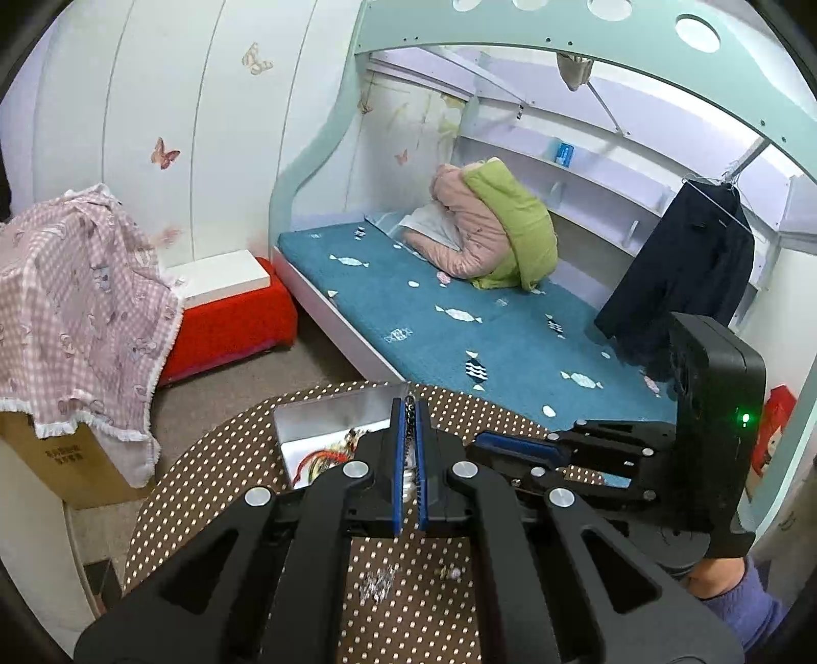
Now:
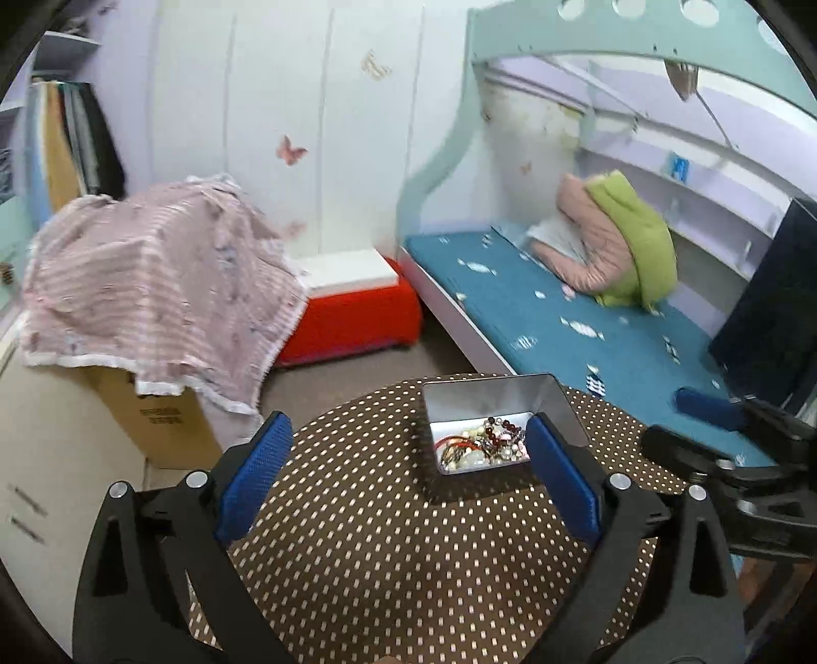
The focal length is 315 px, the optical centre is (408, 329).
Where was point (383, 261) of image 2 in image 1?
[256, 262]
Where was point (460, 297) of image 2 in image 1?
[332, 293]
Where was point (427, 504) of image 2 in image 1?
hidden
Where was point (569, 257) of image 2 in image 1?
[444, 244]
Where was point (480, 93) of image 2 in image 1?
[360, 84]
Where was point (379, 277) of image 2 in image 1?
[252, 280]
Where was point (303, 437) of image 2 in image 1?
[179, 471]
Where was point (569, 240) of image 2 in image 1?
[444, 228]
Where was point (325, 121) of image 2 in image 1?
[200, 120]
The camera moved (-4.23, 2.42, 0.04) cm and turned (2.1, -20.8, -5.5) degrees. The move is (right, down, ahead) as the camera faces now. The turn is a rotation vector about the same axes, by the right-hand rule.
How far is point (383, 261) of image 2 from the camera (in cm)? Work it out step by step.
Same point in image 1: (256, 262)
Lens distortion: too large to triangulate
Depth by eye ≈ 135.8 cm
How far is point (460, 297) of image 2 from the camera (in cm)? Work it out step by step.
Same point in image 1: (332, 293)
Lens distortion: small
Corrected for the turn = (332, 293) rotated by (-2.1, 20.8, 5.5) degrees = (451, 304)
Shift in x = 451 - 460 = -9 px, too small to triangulate
Depth by eye ≈ 110.4 cm
